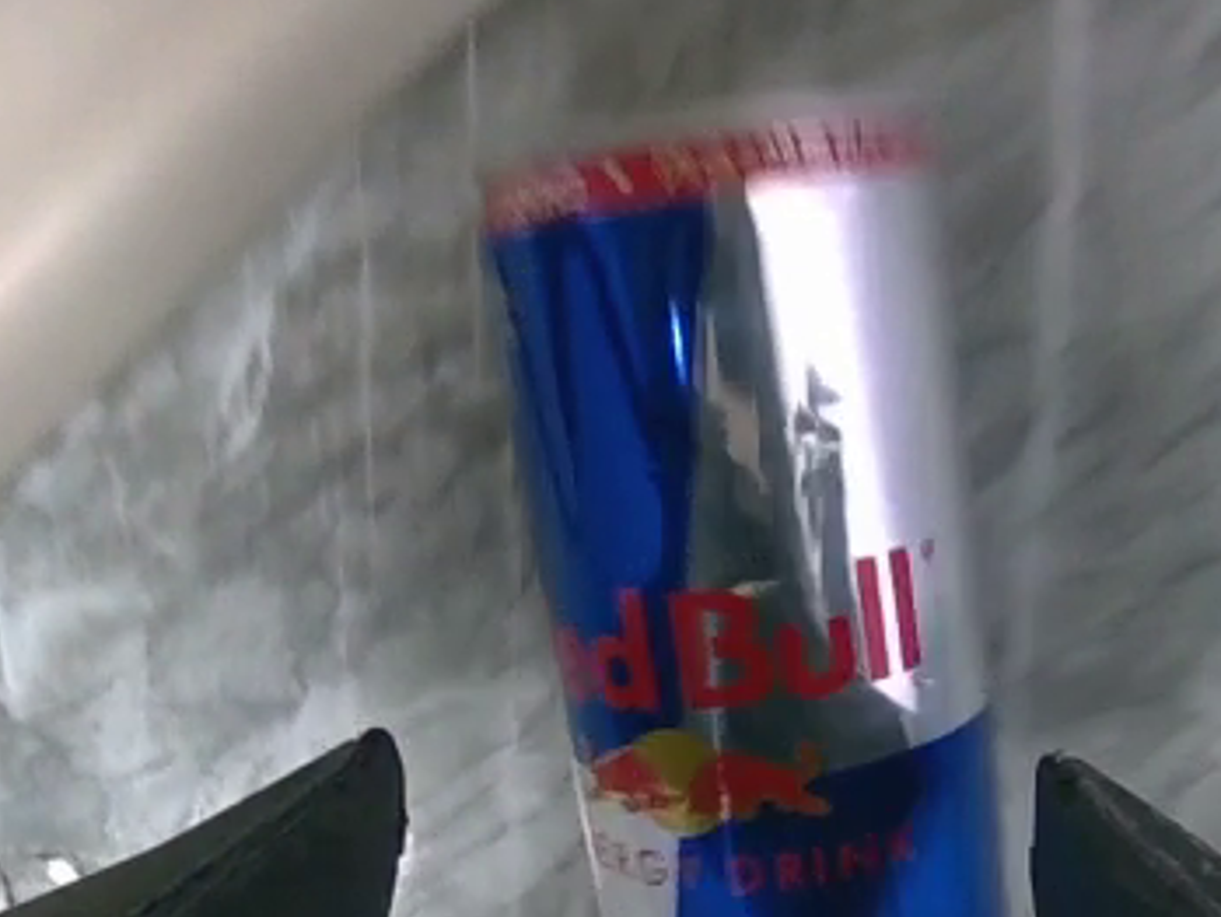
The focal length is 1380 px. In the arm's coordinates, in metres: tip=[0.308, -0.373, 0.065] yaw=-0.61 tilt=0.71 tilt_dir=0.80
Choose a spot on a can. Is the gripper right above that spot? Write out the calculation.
Can: pixel (722, 285)
Spot straight below the gripper: (714, 780)
Offset right in the image ≈ 0.000 m
Offset up in the image ≈ 0.052 m
Image right, in the arm's axes = (cos(yaw), sin(yaw)) = (cos(-0.61), sin(-0.61)) = (0.820, -0.573)
Image up, in the arm's axes = (-sin(yaw), cos(yaw)) = (0.573, 0.820)
Move = offset right × image right + offset up × image up = 0.000 × (0.820, -0.573) + 0.052 × (0.573, 0.820) = (0.030, 0.043) m
Target = tip + move = (0.308, -0.373) + (0.030, 0.043) = (0.338, -0.330) m
Length of the move = √(0.030² + 0.043²) = 0.052 m
Lined up (within 0.02 m)? 0.052 ≥ 0.02, so no
